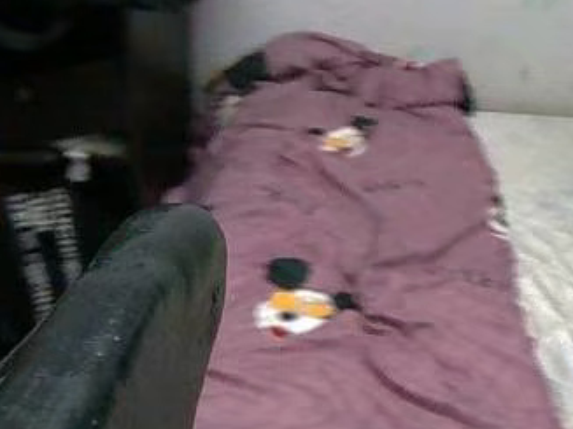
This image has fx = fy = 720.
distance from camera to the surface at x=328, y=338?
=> 0.739 m, roughly.
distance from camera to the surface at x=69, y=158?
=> 1.188 m, roughly.
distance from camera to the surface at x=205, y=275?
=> 0.095 m, roughly.
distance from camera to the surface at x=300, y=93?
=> 1.312 m, roughly.
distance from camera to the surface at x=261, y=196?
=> 0.996 m, roughly.
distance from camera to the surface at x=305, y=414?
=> 0.648 m, roughly.
